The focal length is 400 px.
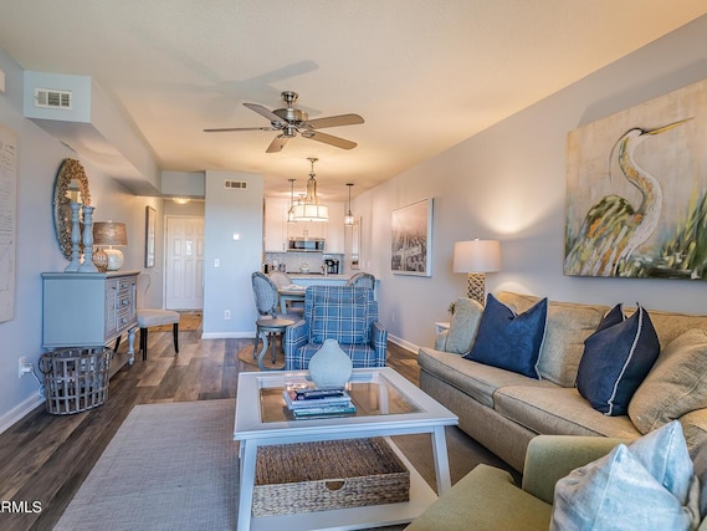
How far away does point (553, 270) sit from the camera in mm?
2982

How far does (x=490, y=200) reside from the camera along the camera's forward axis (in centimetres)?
369

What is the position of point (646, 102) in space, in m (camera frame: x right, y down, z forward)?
(1.64, -0.91, 2.31)

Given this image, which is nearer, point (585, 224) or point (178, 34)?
point (178, 34)

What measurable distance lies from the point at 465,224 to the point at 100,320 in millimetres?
3362

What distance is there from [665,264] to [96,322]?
3.75m

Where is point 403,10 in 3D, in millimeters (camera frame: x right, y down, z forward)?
(243, -1260, 1995)

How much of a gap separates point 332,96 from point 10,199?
226 cm

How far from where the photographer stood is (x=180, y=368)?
409 cm

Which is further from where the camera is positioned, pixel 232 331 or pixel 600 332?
pixel 232 331

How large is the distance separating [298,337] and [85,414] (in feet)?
5.28

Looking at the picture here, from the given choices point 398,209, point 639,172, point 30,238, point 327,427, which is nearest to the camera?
point 327,427

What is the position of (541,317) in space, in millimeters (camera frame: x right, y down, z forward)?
(1159, 324, 2529)

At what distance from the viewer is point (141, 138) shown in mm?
4046

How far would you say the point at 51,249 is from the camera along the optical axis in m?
3.09

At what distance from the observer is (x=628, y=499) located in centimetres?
72

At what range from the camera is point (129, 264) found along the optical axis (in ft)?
17.6

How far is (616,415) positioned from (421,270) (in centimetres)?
318

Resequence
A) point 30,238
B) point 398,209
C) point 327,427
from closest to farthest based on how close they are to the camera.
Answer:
point 327,427, point 30,238, point 398,209

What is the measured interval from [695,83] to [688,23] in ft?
1.11

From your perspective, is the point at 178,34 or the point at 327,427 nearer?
the point at 327,427

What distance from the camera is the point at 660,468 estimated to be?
0.77 meters

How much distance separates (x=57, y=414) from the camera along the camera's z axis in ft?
9.02
